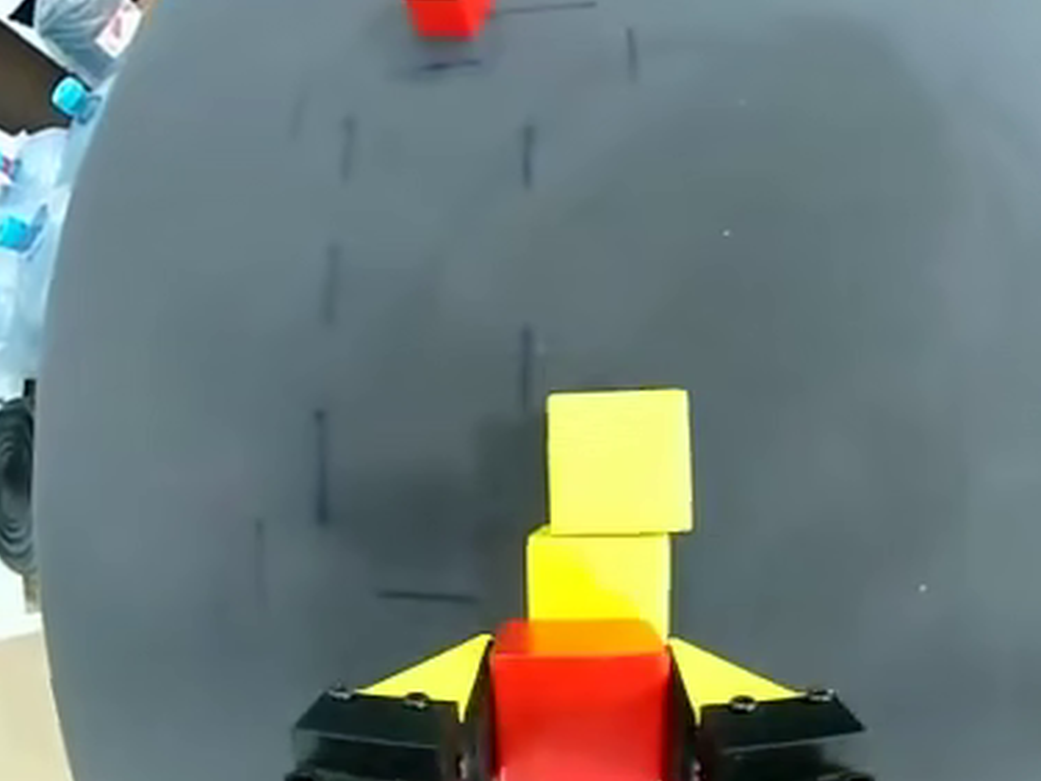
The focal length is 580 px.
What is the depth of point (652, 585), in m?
0.121
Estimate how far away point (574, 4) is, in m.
0.230
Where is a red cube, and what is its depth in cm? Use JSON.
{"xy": [580, 715], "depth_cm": 9.6}
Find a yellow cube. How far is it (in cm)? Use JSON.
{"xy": [621, 441], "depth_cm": 12.2}
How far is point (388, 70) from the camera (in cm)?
23.2
